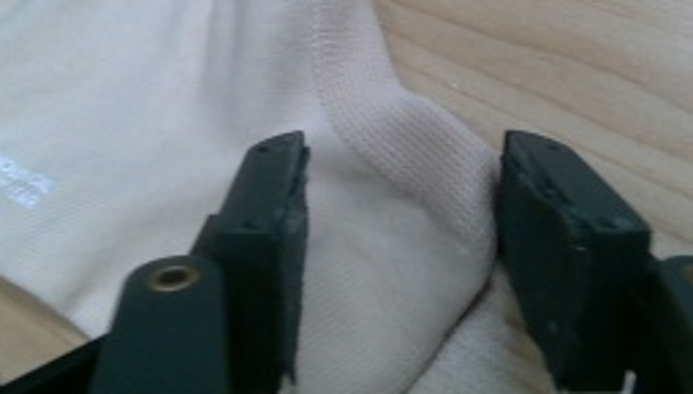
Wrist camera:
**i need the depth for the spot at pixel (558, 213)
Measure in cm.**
roughly 7.4 cm

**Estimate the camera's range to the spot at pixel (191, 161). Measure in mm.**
roughly 112 mm

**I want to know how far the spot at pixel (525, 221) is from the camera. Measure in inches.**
roughly 3.3 in

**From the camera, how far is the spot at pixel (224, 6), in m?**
roughly 0.136 m

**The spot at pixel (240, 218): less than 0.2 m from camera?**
yes

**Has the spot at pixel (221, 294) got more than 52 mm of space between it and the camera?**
yes

